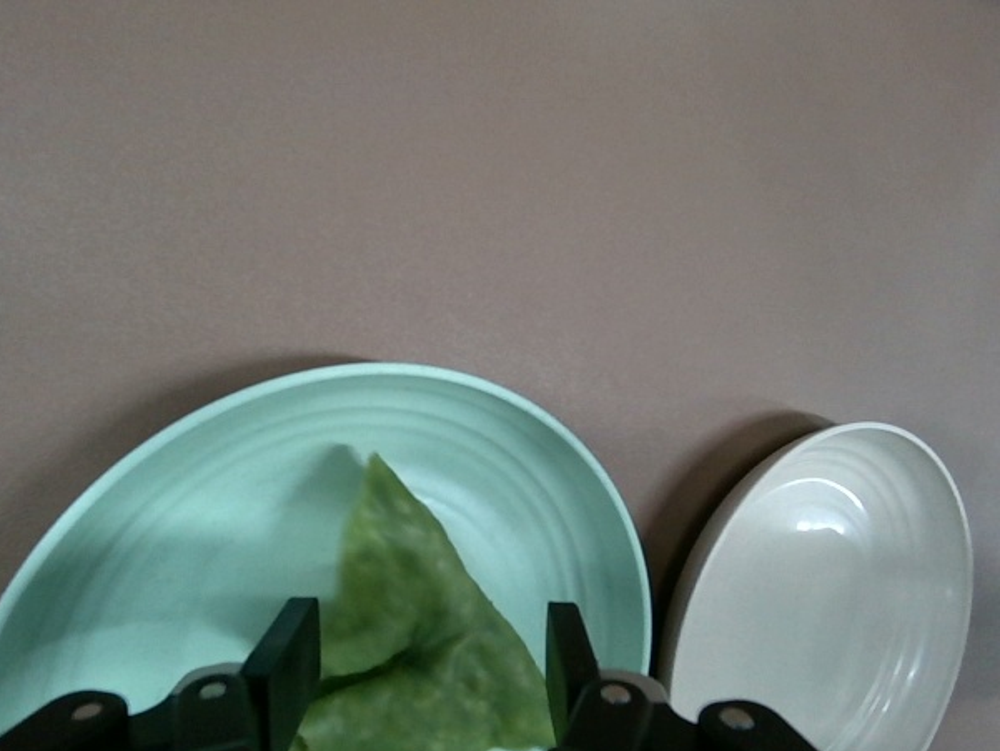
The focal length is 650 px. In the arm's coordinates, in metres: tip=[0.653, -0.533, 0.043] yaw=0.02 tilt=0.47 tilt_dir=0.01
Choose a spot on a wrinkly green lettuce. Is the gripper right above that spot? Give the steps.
Wrinkly green lettuce: at (418, 650)
Going straight down, the gripper lands at: (419, 637)
Gap right in the picture ≈ 0.000 m
Gap up in the picture ≈ -0.004 m
Picture right, in the arm's axes = (cos(yaw), sin(yaw)) = (cos(0.02), sin(0.02)) = (1.000, 0.020)
Picture up, in the arm's axes = (-sin(yaw), cos(yaw)) = (-0.020, 1.000)
Move = gap right × picture right + gap up × picture up = 0.000 × (1.000, 0.020) + (-0.004) × (-0.020, 1.000) = (0.000, -0.004) m
Target = tip + move = (0.653, -0.533) + (0.000, -0.004) = (0.653, -0.537) m
Distance to move = √(0.000² + (-0.004)²) = 0.004 m
Lined up (within 0.02 m)? 0.004 < 0.02, so yes
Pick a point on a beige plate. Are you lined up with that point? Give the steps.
Beige plate: at (834, 583)
Going straight down, the gripper lands at: (419, 637)
Gap right in the picture ≈ 0.203 m
Gap up in the picture ≈ -0.030 m (measured parallel to the ground, though from here the point appears above the landing spot)
Picture right, in the arm's axes = (cos(yaw), sin(yaw)) = (cos(0.02), sin(0.02)) = (1.000, 0.020)
Picture up, in the arm's axes = (-sin(yaw), cos(yaw)) = (-0.020, 1.000)
Move = gap right × picture right + gap up × picture up = 0.203 × (1.000, 0.020) + (-0.030) × (-0.020, 1.000) = (0.204, -0.026) m
Target = tip + move = (0.653, -0.533) + (0.204, -0.026) = (0.857, -0.559) m
Distance to move = √(0.204² + (-0.026)²) = 0.206 m
Lined up (within 0.02 m)? 0.206 ≥ 0.02, so no
